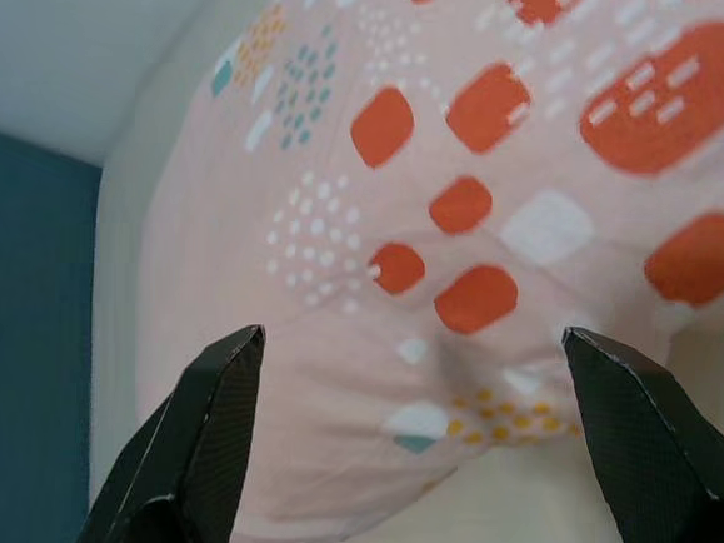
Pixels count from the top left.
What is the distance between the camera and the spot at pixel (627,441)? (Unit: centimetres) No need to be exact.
Roughly 8 centimetres from the viewpoint.
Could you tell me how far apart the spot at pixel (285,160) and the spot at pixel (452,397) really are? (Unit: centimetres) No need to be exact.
The distance is about 14 centimetres.
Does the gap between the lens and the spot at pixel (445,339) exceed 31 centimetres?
No
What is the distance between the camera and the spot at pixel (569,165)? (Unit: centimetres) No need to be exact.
Depth: 17 centimetres.
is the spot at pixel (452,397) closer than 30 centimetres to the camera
Yes
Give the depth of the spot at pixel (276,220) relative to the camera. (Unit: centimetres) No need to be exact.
Roughly 25 centimetres.
